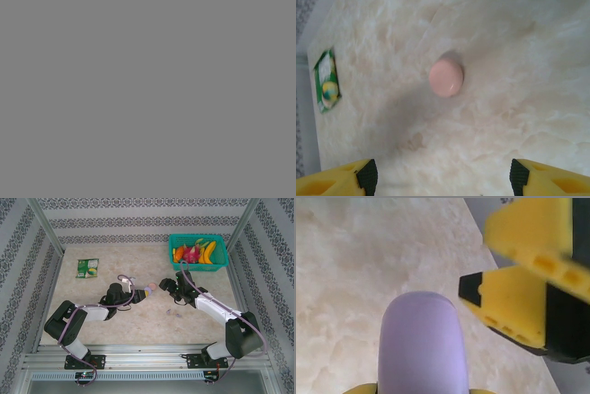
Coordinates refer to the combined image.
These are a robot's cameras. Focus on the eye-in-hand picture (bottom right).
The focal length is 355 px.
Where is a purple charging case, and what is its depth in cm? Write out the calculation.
Pixel: (422, 358)
Endpoints: (377, 391), (469, 391)
Size in the image = 469 − 377 = 92 px
Physical size ≈ 1.9 cm
Depth = focal length × physical size ÷ size in the image = 355 × 1.9 ÷ 92 = 7.3 cm
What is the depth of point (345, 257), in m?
0.303
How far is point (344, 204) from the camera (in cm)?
33.4
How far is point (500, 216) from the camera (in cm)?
15.1
